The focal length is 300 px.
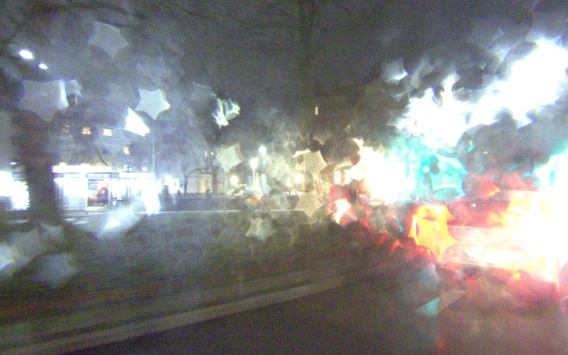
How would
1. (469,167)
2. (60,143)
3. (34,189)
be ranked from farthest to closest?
(60,143) > (469,167) > (34,189)

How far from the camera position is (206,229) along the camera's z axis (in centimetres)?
697

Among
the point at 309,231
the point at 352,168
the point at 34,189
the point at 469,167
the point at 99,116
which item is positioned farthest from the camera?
the point at 99,116

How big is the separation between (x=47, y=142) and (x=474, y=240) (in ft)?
23.6

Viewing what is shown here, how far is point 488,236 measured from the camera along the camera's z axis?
424 cm

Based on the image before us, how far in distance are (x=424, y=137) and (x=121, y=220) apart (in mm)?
12981

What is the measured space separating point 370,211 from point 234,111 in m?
4.98

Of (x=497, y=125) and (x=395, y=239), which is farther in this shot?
(x=497, y=125)

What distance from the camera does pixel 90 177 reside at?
17.8m

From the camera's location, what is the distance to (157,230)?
6504 mm

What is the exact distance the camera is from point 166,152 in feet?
189

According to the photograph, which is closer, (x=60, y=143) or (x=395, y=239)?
(x=395, y=239)

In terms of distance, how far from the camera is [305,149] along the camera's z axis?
28.4 ft

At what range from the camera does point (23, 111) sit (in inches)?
200

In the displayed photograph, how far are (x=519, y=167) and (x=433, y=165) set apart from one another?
3622cm

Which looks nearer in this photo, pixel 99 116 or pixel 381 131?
pixel 381 131

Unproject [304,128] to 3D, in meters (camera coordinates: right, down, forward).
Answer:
(0.58, -1.34, 8.64)

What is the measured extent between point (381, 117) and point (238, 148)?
2131 centimetres

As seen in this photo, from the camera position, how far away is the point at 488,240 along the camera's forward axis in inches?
167

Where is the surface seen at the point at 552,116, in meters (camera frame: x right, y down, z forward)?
(43.97, -9.66, 49.49)

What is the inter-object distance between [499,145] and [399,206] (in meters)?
45.1

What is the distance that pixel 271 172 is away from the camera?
132ft

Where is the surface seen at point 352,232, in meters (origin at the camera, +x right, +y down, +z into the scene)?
(1.59, 1.22, 6.97)
